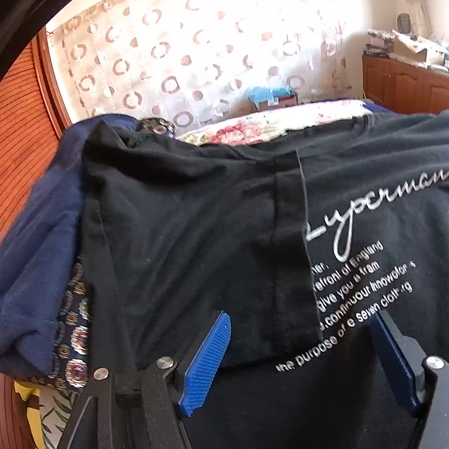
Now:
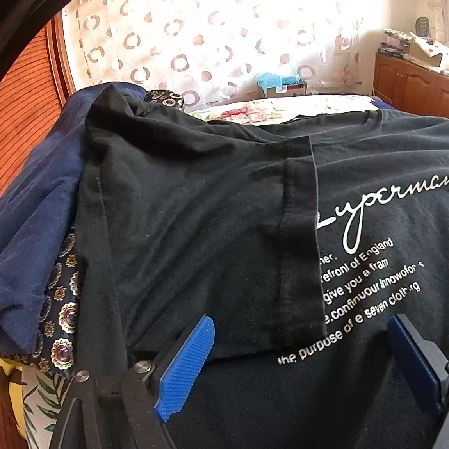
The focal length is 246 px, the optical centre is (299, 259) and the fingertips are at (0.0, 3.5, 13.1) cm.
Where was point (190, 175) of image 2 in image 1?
[186, 199]
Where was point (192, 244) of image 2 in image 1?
[192, 264]
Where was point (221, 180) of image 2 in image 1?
[215, 201]
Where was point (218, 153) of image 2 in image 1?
[211, 175]
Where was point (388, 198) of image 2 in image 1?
[377, 202]
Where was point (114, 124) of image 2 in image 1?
[109, 158]
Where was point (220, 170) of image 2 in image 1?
[214, 191]
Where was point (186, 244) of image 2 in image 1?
[186, 265]
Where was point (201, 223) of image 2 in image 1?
[199, 243]
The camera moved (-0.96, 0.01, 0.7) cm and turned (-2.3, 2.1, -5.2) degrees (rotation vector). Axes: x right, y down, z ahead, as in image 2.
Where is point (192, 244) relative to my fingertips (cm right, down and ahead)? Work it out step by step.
Match in image 1: (192, 264)
Lens distortion: small
Corrected for the turn = (192, 264) rotated by (2.3, -2.1, 5.2) degrees = (181, 244)
Disparity in x = 181 - 192 = -11 px
Pixels from centre = 181 - 299 = -118 px
Depth = (focal length * move right - pixels from centre * move ahead) / disparity = (246 * (-0.96) - (-118) * 0.7) / (-11) = (-236.16 - (-82.6)) / (-11) = -153.56 / (-11) = 14.0 cm
Right of the camera ~ -6.5 cm
Down from the camera ~ -0.9 cm
Offset = (right, down, depth) - fingertips = (-6.5, -0.9, 14.0) - (0.0, 3.5, 13.1) = (-6.5, -4.4, 0.9) cm
Between the fingers? no
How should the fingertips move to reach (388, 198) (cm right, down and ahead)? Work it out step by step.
Match in image 1: (377, 202)
Lens distortion: too large to triangulate
Depth ~ 17.5 cm
Right of the camera ~ 6.8 cm
Down from the camera ~ -4.6 cm
Offset = (right, down, depth) - fingertips = (6.8, -4.6, 17.5) - (0.0, 3.5, 13.1) = (6.8, -8.1, 4.4) cm
Between the fingers? no
